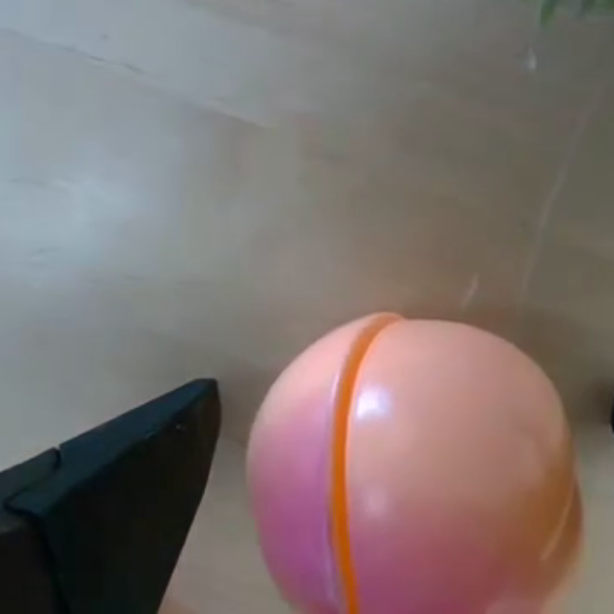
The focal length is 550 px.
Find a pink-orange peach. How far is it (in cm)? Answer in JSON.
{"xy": [411, 469], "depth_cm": 7.4}
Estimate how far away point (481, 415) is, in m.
0.079
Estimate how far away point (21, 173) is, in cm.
10.3
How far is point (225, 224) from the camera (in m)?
0.105
